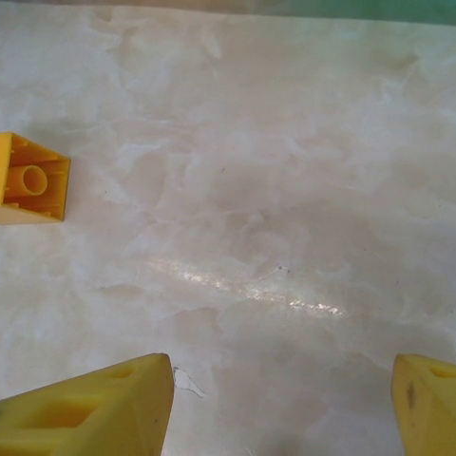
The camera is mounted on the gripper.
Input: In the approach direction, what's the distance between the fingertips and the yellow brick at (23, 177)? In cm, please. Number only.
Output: 8.7
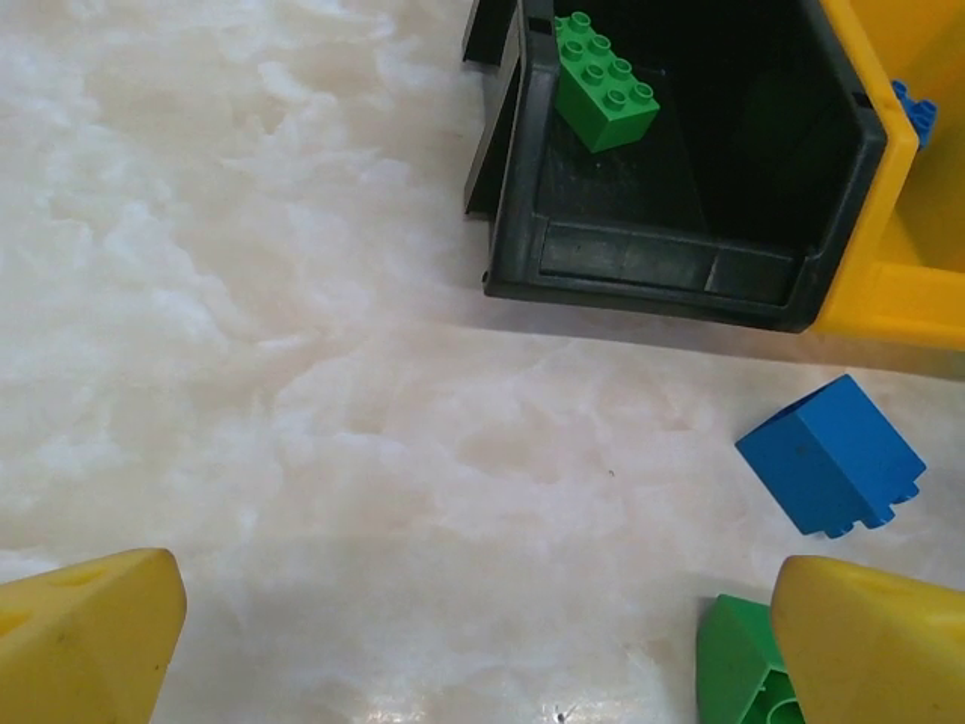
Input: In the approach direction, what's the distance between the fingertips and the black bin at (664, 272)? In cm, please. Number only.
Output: 11.9
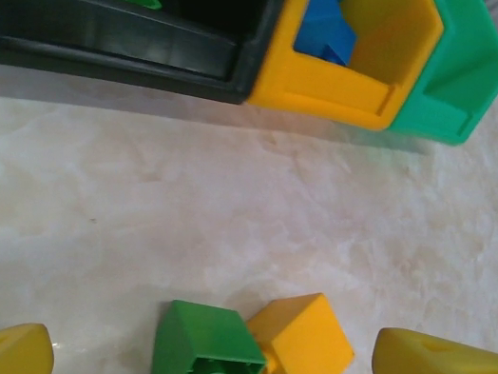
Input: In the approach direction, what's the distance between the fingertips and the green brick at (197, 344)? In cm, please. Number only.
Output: 2.6
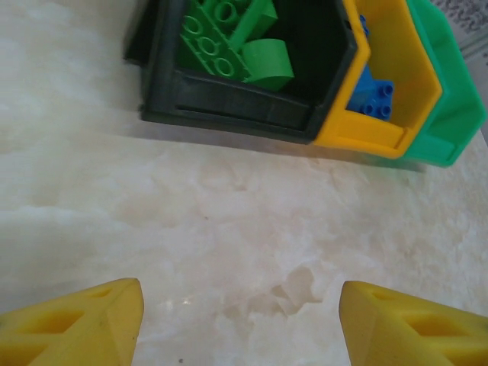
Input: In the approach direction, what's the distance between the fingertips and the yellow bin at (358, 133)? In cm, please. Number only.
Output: 15.9
